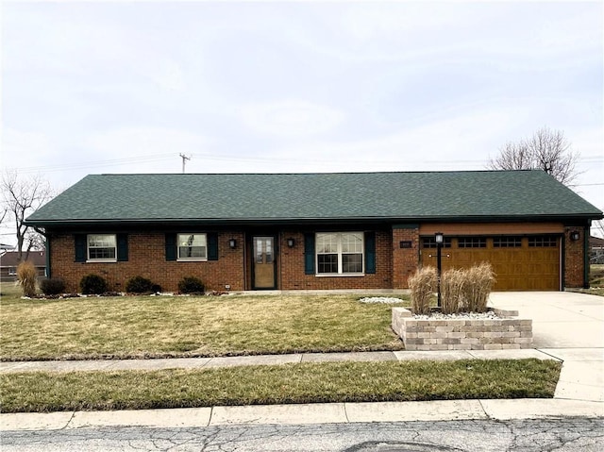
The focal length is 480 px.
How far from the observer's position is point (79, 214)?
1755 centimetres

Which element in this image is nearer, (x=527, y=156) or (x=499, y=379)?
(x=499, y=379)

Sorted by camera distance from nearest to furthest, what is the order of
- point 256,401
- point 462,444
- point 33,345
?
point 462,444, point 256,401, point 33,345

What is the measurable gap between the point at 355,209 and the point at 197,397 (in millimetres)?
12823

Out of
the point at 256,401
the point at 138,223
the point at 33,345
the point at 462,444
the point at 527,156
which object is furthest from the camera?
the point at 527,156

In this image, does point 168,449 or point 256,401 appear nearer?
point 168,449

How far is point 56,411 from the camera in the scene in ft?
18.0

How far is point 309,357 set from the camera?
7512 millimetres

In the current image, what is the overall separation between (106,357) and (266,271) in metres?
10.2

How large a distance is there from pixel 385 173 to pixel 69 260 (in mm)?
13526

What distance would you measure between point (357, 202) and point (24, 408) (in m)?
14.3

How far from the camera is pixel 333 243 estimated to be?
695 inches

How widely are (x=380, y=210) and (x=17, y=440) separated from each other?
14.2 meters

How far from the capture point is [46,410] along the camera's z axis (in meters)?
5.50

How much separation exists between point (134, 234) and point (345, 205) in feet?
26.0

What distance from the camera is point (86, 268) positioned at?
692 inches

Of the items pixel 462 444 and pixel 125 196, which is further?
pixel 125 196

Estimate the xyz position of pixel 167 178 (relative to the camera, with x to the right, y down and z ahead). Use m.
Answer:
(-6.02, -2.11, 21.38)

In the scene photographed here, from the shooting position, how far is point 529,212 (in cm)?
1694

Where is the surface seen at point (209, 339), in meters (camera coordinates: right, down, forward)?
(-1.70, 2.09, 8.82)

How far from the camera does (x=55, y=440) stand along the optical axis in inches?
187

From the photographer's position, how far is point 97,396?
5.75 m

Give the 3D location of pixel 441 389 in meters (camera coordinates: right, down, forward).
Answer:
(1.68, 1.97, 5.78)
